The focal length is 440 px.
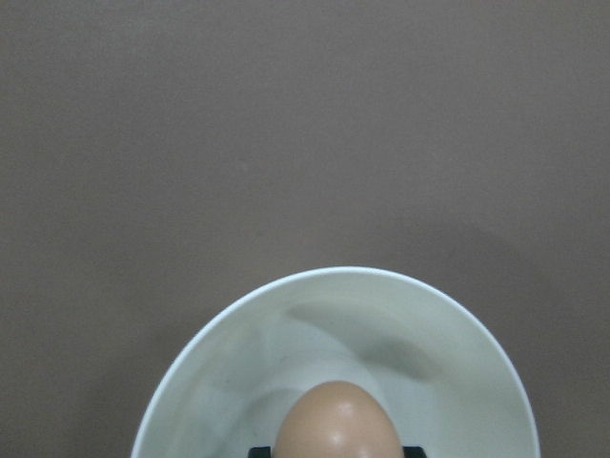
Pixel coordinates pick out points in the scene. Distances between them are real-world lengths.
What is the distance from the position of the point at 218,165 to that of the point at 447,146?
0.10 metres

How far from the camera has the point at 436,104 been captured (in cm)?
19.6

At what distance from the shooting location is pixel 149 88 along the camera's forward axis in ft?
0.57

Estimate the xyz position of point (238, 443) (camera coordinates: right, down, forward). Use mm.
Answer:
(-24, 78, 163)

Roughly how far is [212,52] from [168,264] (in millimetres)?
87

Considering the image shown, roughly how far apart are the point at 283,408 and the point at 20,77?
0.518 ft

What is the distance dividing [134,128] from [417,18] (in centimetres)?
13.2

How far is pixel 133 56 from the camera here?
173mm

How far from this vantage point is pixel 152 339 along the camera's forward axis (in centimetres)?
16.3

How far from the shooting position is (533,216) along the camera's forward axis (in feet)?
0.66

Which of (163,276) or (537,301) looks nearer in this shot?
(163,276)

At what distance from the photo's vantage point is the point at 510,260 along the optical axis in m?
0.20

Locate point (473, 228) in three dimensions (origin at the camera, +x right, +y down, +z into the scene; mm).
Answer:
(73, -1, 193)

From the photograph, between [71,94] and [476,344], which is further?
[71,94]

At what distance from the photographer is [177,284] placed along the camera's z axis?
0.548 feet

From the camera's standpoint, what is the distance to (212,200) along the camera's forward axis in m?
0.17

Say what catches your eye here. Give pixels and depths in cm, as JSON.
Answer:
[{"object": "egg", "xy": [338, 426], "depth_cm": 13.8}]

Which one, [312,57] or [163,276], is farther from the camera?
[312,57]
